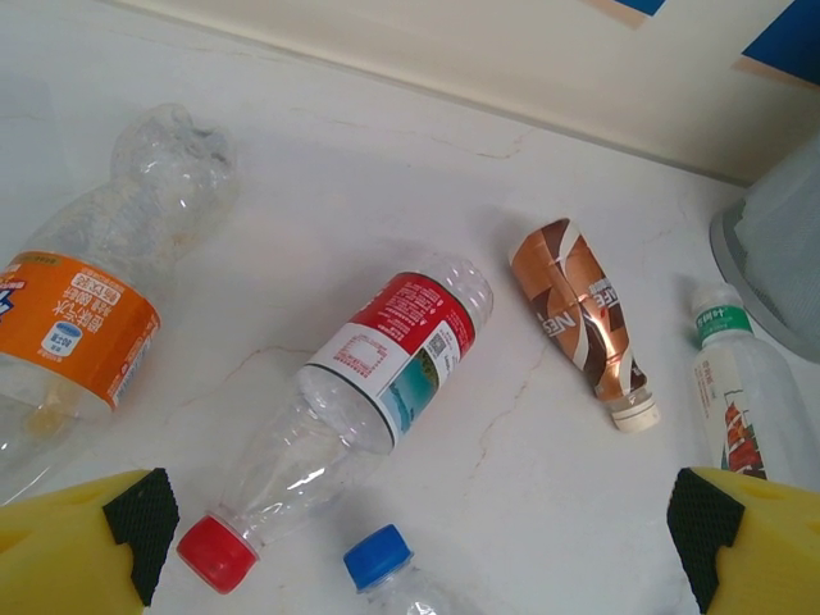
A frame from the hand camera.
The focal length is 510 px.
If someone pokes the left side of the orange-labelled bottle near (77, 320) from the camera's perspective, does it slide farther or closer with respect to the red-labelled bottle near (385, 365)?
closer

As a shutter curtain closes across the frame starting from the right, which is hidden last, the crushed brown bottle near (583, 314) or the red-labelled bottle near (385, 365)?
the red-labelled bottle

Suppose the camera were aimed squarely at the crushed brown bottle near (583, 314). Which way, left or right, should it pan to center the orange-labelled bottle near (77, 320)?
left

